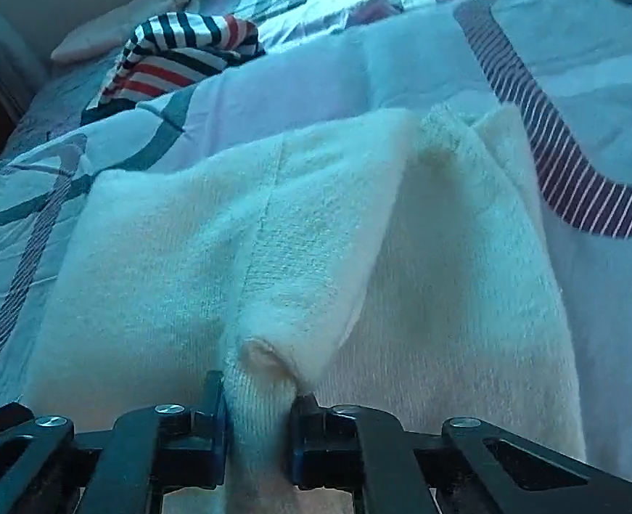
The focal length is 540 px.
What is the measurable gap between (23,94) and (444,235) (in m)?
2.119

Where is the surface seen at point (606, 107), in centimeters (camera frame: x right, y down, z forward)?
(14.7, -7.4, 23.7)

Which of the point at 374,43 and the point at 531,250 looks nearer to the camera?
the point at 531,250

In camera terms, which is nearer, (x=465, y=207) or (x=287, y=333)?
(x=287, y=333)

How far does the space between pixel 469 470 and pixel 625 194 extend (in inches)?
7.01

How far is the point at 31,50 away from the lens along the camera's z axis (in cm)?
180.9

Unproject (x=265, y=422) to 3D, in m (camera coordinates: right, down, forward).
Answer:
(-0.010, 0.035, 0.111)

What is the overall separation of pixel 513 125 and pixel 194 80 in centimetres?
69.0

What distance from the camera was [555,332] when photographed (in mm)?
144

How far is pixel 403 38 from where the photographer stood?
1.126 ft

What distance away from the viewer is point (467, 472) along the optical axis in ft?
0.251

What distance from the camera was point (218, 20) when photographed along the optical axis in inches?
34.57

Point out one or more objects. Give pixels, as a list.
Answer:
- cream garment (294, 247)

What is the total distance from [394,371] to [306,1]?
1150 mm

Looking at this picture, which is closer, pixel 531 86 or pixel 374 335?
pixel 374 335

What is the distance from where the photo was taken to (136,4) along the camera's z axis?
62.31 inches

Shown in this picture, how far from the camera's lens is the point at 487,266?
0.545 feet

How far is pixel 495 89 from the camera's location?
0.277 metres
